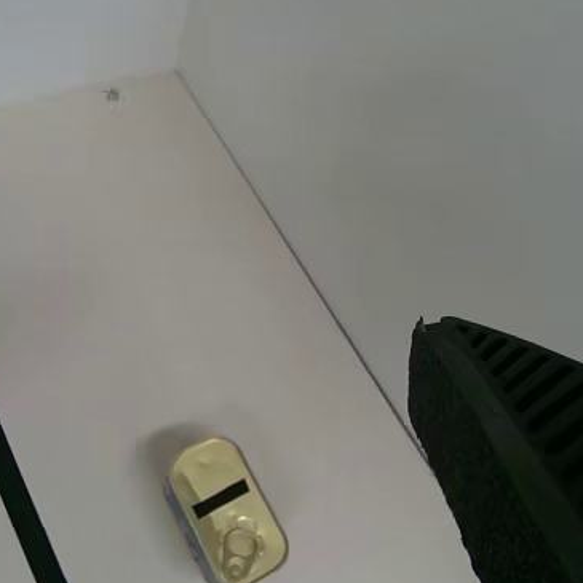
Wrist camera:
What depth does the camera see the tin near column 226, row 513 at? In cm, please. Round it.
43 centimetres
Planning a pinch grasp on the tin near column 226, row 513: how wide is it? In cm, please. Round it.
6 centimetres
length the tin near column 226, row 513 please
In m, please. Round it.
0.10 metres
